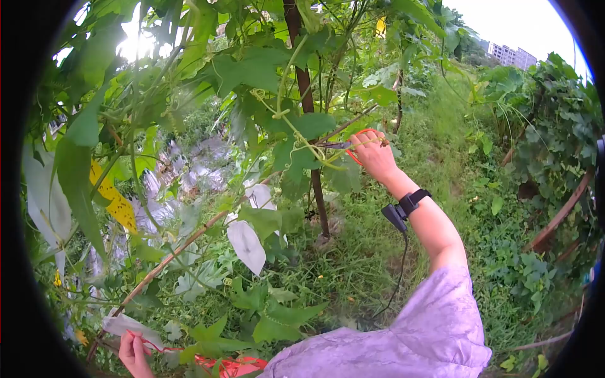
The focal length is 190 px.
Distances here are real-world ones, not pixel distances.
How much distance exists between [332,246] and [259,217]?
1051mm

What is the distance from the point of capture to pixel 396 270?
1283 mm

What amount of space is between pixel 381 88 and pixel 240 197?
794 mm

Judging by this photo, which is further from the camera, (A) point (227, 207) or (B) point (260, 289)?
(A) point (227, 207)

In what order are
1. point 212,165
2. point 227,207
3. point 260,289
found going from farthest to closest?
point 212,165, point 227,207, point 260,289

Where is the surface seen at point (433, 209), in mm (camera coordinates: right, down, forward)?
(230, 49, 327)

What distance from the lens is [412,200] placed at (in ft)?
1.15

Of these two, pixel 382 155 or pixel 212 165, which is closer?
pixel 382 155

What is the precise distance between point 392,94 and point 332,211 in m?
0.96

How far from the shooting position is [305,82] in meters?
0.54

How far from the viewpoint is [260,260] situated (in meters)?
0.64

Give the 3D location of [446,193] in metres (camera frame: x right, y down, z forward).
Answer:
(1.285, 0.085, 1.595)

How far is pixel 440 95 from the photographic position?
3.19 m

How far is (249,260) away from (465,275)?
1.923 feet

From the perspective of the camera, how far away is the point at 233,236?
547 mm

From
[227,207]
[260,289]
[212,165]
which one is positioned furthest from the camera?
[212,165]

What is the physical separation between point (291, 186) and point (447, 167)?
6.032ft

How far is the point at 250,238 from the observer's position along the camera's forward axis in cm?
59.2

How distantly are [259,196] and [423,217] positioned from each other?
16.57 inches

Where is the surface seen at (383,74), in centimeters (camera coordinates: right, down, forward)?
(56.9, -92.9, 137.3)

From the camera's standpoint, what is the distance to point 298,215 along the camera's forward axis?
0.50 m

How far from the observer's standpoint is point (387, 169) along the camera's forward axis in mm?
389

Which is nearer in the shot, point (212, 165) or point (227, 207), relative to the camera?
point (227, 207)
